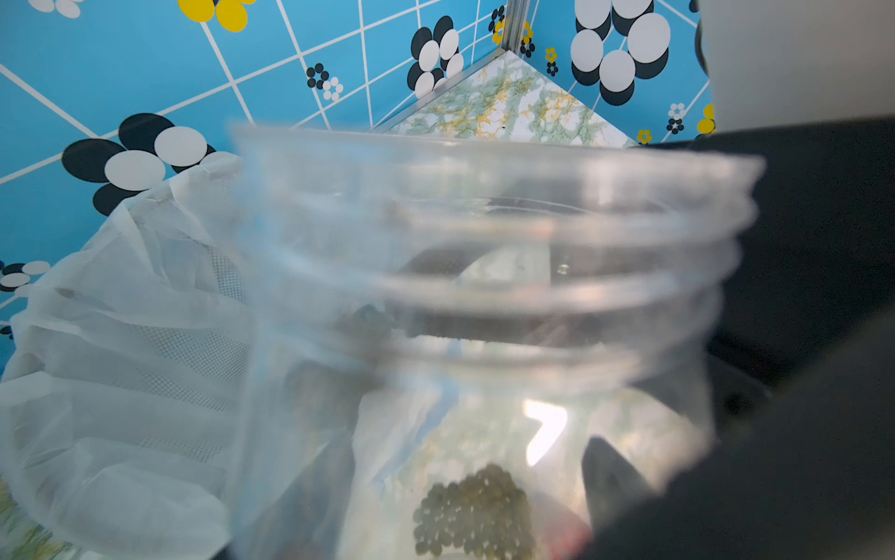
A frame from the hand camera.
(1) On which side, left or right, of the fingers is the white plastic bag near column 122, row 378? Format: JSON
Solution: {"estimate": "left"}
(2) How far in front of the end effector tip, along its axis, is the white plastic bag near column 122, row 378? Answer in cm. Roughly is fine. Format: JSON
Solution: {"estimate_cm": 9}
